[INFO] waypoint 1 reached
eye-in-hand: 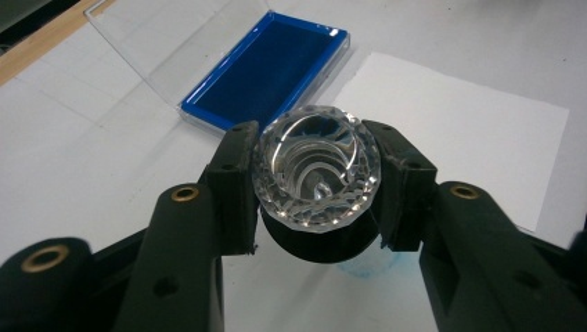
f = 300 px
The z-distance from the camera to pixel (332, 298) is 0.170 m.
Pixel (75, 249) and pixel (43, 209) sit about 0.223 m from each other.
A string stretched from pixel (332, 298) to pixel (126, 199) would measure 0.163 m.
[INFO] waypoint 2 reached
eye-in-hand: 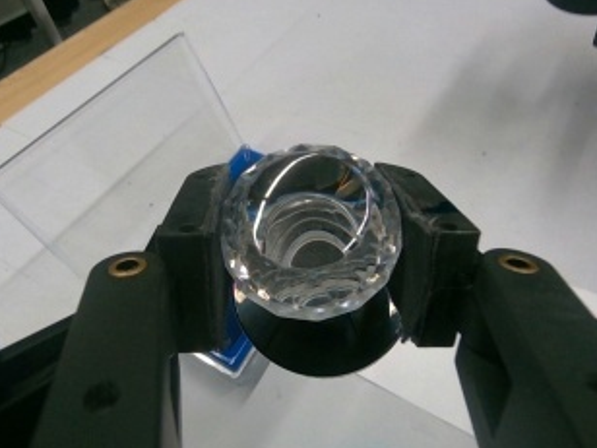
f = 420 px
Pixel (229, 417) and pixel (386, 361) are 0.082 m apart.
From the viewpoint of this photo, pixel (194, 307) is 0.082 m away.
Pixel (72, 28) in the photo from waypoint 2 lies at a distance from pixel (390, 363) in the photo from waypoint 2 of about 2.037 m.
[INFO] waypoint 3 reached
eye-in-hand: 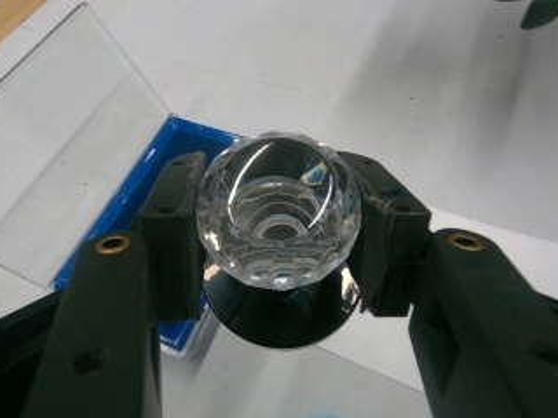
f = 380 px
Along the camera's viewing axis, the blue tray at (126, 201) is 0.223 m out.
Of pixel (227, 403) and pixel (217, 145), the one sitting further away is pixel (217, 145).
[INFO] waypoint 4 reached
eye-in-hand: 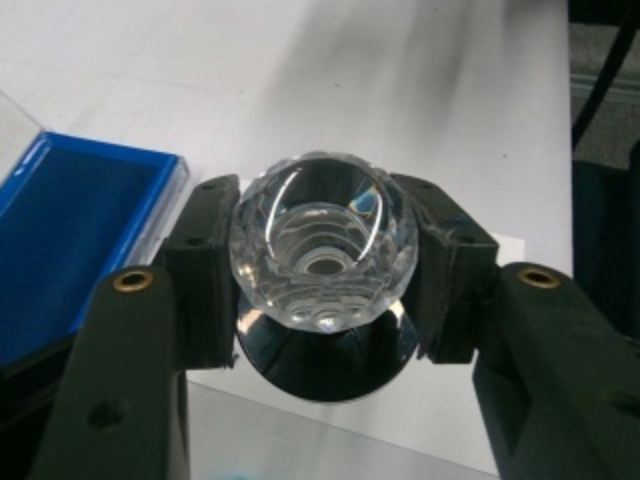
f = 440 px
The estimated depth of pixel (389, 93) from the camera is 0.259 m.
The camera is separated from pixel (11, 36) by 0.300 m.
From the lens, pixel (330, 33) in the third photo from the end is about 0.414 m away.
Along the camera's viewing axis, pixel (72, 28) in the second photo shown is 1.737 m out.
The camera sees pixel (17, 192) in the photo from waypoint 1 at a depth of 0.239 m.
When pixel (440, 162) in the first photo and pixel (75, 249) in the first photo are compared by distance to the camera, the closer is pixel (75, 249) in the first photo.
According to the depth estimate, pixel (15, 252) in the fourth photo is 0.192 m from the camera.
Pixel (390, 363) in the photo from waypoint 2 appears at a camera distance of 0.212 m.
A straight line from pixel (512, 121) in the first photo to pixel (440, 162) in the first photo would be 0.064 m long.
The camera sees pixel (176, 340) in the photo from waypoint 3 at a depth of 0.181 m.
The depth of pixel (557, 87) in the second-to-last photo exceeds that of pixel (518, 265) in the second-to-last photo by 0.062 m.
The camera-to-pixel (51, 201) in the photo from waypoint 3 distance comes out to 0.243 m.
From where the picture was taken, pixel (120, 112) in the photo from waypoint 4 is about 0.257 m away.
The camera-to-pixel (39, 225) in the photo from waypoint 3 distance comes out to 0.234 m.
